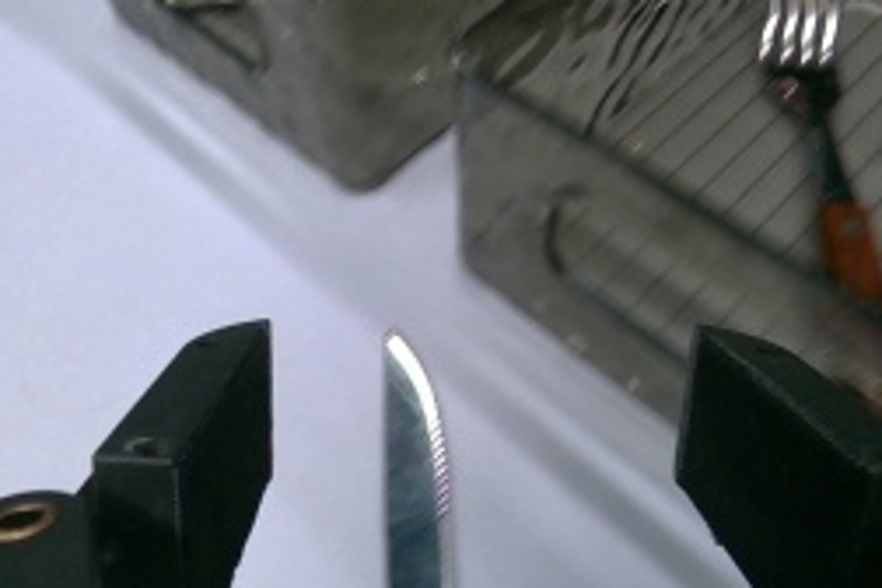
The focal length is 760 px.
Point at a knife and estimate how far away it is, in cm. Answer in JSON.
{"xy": [421, 544], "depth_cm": 18.2}
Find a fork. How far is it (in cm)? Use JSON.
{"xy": [796, 47], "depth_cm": 25.8}
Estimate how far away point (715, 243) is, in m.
0.137
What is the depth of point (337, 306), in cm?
22.2
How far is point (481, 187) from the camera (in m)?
0.185
